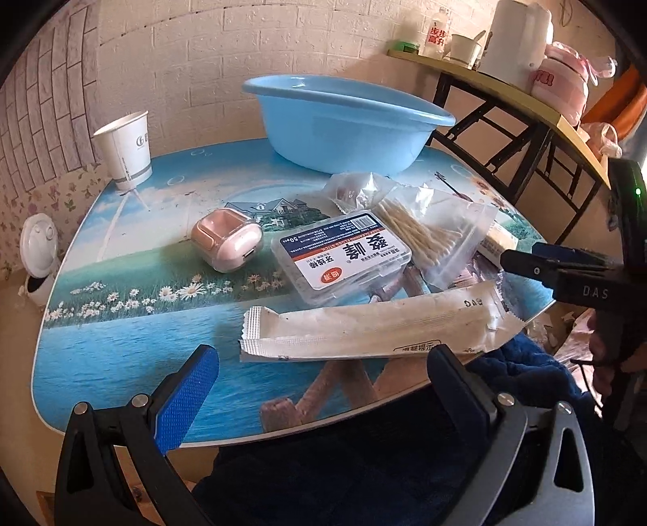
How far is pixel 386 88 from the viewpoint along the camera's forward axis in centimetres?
30.8

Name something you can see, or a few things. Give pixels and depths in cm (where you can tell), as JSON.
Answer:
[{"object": "clear floss box", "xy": [344, 259]}, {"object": "long sachet", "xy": [372, 328], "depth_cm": 12.8}, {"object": "pink case", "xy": [228, 247], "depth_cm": 13.9}]

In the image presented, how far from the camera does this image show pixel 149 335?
0.394 ft

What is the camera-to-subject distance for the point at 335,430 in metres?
0.10

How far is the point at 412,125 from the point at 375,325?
7.17 inches

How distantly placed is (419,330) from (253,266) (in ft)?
0.37

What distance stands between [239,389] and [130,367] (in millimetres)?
69

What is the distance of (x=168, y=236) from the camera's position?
0.17 meters

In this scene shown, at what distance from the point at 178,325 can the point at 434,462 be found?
0.536 feet

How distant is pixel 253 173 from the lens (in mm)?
248

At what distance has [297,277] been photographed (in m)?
0.13

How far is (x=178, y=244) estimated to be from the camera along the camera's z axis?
0.556ft

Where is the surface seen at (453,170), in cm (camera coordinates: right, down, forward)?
(21.8, -17.3, 34.8)

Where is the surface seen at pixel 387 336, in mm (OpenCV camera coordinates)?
(35, 33, 126)

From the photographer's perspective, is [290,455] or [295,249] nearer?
[290,455]

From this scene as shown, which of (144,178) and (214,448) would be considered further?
(144,178)

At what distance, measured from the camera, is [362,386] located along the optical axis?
0.12 m

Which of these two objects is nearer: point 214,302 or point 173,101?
point 214,302
